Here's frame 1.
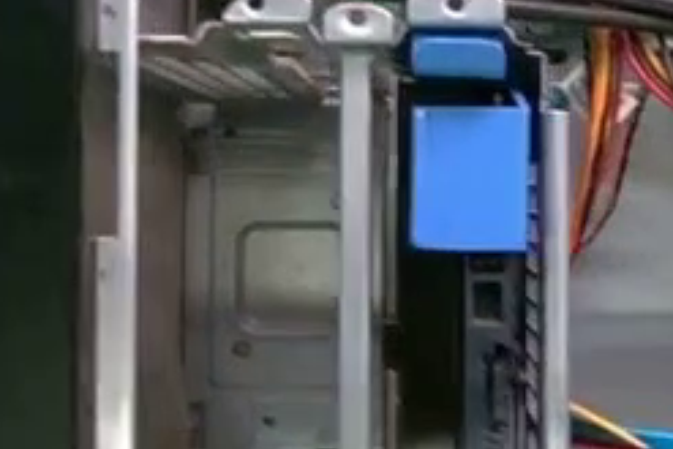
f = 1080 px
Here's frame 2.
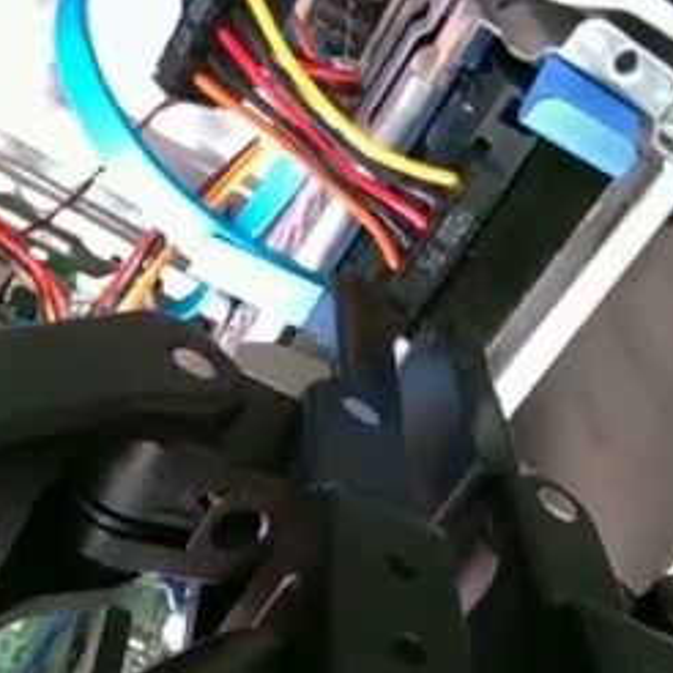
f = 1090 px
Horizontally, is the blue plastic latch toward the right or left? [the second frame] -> right
